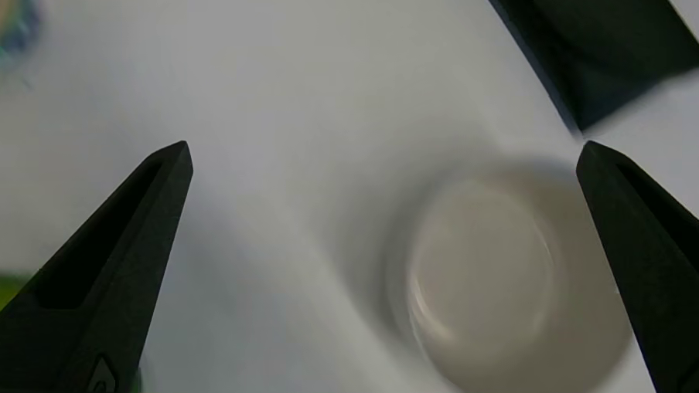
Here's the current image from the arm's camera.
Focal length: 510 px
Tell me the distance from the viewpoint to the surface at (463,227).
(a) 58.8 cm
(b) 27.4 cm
b
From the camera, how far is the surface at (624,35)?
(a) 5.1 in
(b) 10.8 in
b
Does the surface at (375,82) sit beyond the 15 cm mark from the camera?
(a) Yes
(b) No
a
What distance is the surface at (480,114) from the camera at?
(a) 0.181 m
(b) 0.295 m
b
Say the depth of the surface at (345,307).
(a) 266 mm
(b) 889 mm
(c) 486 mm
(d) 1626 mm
a
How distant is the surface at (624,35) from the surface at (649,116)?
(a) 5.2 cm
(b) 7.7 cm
b
